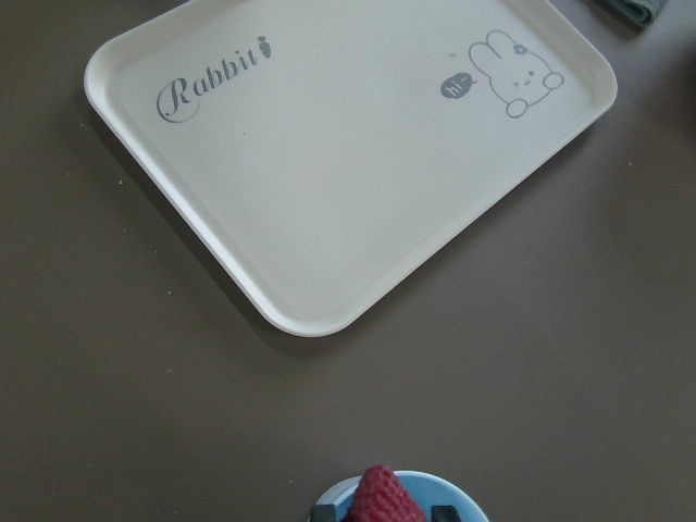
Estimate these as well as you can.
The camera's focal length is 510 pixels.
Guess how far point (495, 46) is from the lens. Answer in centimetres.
about 36.4 centimetres
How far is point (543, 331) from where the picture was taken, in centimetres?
about 30.6 centimetres
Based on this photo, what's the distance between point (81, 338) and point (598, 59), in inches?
about 15.2 inches
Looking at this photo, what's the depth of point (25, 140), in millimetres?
about 285 millimetres
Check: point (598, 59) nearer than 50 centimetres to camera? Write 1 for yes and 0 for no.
1
